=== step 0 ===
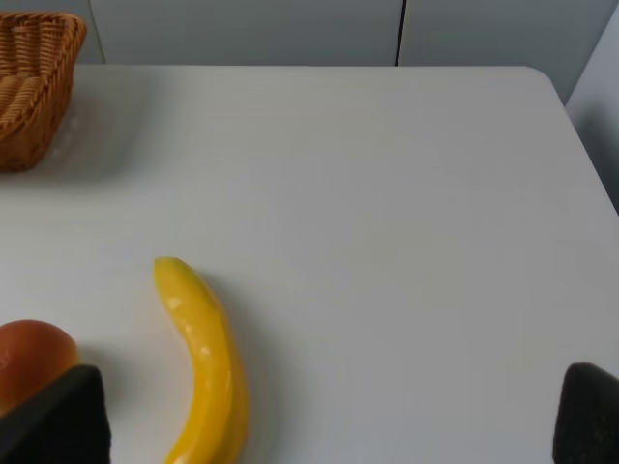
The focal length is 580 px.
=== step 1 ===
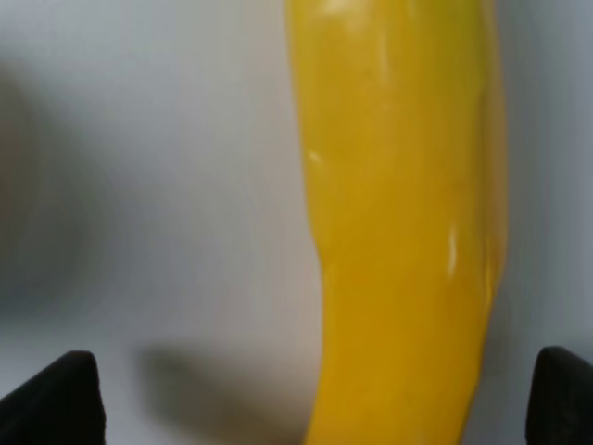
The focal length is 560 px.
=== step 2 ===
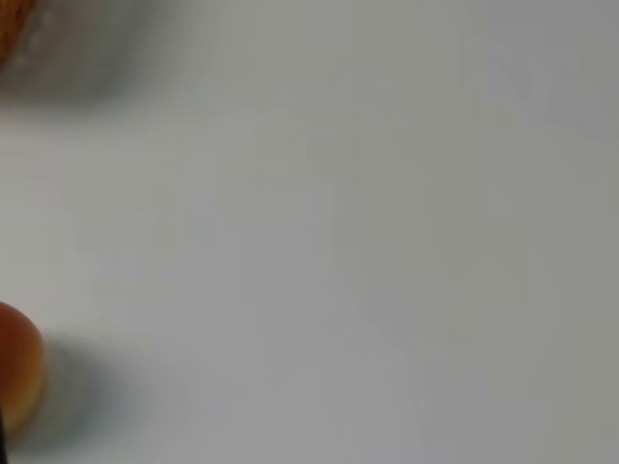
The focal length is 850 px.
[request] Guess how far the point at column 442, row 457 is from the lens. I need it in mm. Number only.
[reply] 399
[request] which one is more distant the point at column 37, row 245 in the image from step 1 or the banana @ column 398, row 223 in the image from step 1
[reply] point at column 37, row 245 in the image from step 1
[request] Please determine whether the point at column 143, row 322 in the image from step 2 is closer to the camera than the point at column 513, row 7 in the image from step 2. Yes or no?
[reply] yes
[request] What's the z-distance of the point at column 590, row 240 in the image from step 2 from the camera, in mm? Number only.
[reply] 484
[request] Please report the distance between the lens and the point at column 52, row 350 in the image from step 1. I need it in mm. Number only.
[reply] 152
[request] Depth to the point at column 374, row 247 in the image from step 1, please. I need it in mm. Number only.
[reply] 108
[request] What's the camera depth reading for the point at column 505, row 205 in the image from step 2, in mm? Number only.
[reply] 497
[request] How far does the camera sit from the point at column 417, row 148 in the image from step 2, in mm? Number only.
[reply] 524
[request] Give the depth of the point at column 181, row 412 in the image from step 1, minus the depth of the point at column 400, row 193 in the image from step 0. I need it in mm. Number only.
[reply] -368
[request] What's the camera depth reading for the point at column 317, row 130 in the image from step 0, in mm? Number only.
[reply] 583
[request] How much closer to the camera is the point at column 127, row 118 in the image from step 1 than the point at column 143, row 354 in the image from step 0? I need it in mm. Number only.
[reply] 283
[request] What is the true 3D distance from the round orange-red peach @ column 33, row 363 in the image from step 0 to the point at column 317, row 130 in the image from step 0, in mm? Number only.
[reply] 338
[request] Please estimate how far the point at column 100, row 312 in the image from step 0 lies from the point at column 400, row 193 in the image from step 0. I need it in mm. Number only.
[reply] 272
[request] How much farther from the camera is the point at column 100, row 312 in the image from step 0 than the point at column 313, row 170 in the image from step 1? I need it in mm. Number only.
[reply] 327
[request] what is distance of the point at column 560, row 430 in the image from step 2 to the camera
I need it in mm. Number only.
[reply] 410
